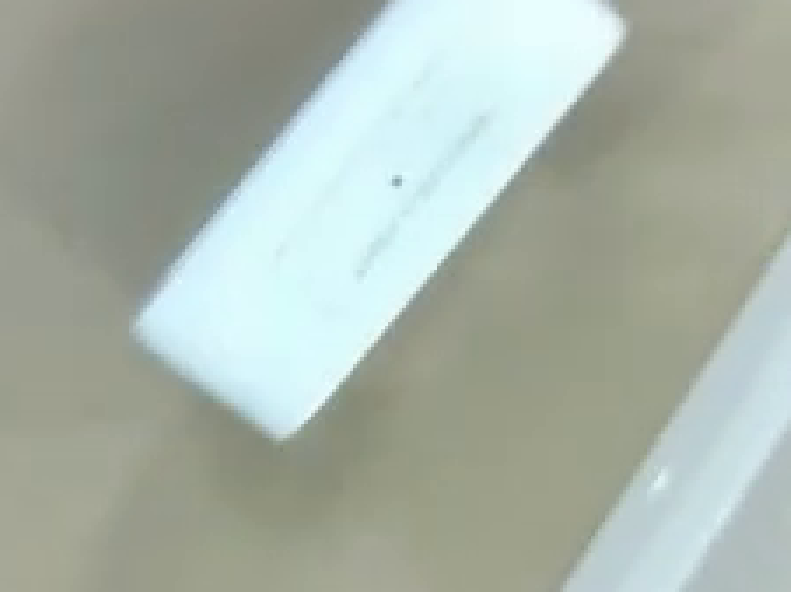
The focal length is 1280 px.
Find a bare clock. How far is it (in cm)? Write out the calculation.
Position in the image: (379, 173)
Endpoints: (302, 109), (461, 241)
Size in the image = √((461 - 302)² + (241 - 109)²) = 207 px
True size ≈ 4.8 cm
Distance from the camera = focal length · true size / size in the image = 1280 · 4.8 / 207 = 29.7 cm
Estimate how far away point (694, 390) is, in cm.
36.4
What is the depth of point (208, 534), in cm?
37.9
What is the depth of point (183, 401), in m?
0.374
